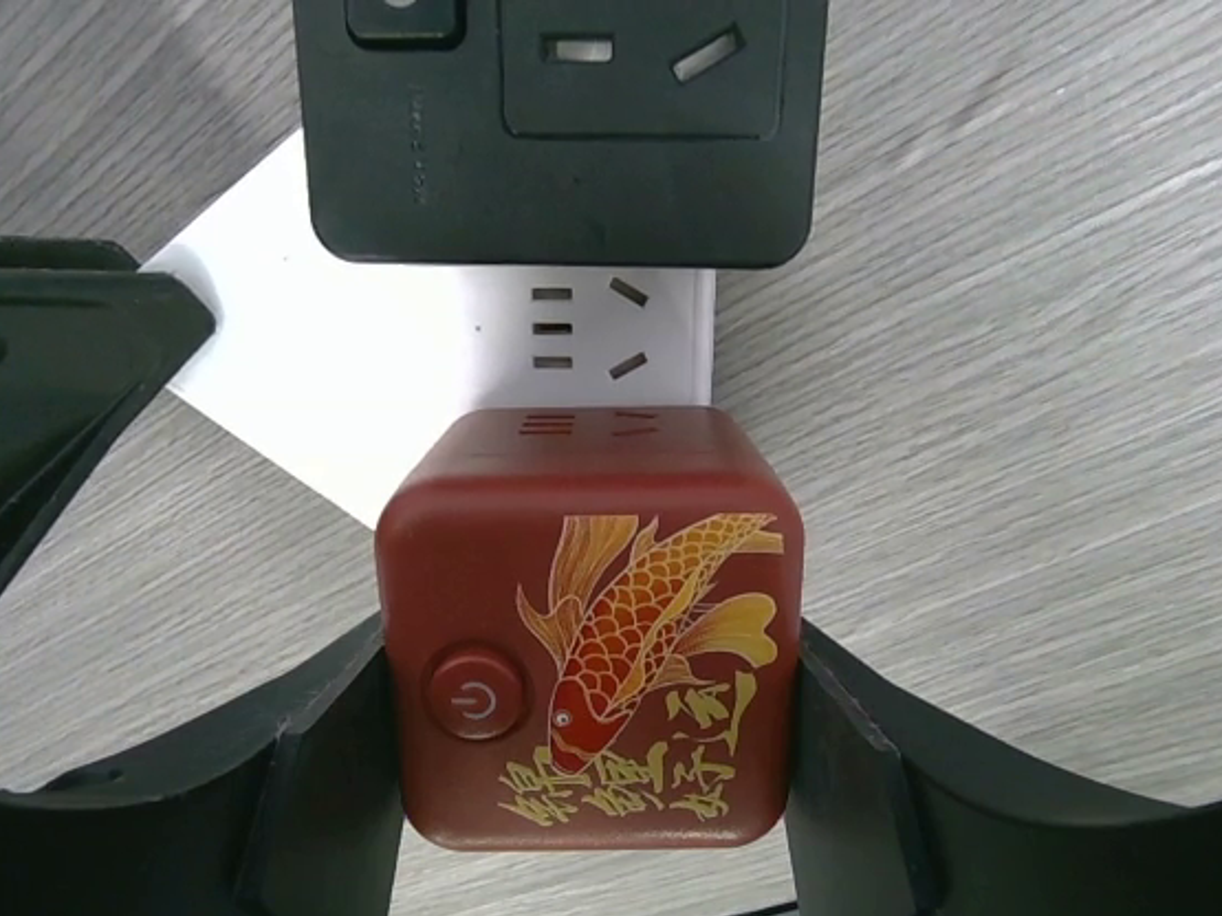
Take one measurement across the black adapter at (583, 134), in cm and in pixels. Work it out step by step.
Real size ≈ 6.8 cm
Endpoints: (307, 134), (817, 134)
Size in the image = 817 - 307 = 510 px
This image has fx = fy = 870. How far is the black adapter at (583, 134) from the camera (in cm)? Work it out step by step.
Depth = focal length × real size / size in the image = 870 × 6.8 / 510 = 11.6 cm
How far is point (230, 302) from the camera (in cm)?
16.5
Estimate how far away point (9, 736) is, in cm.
30.8
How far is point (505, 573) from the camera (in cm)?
11.0
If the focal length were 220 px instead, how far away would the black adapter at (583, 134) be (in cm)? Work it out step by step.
Depth = focal length × real size / size in the image = 220 × 6.8 / 510 = 2.9 cm
